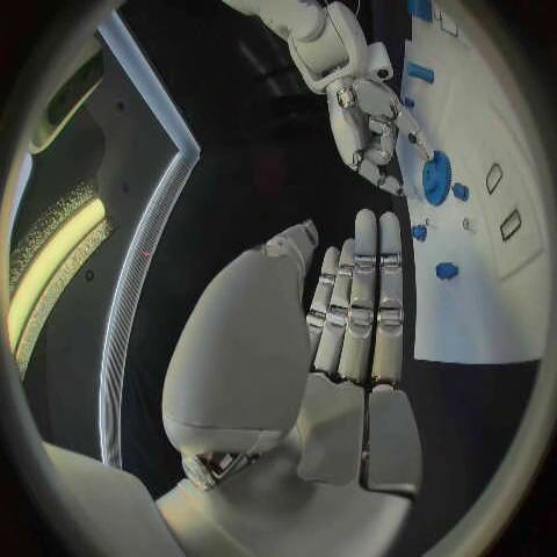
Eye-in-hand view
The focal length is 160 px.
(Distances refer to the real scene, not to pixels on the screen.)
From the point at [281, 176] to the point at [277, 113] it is 62 centimetres.
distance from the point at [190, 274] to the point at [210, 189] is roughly 56 centimetres
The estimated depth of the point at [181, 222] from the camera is 104 centimetres.
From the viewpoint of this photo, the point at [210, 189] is 105 centimetres away.
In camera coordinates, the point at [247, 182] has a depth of 94 centimetres.
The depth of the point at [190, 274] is 86 centimetres.
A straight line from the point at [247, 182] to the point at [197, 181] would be 59 centimetres long.
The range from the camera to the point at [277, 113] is 102 centimetres.
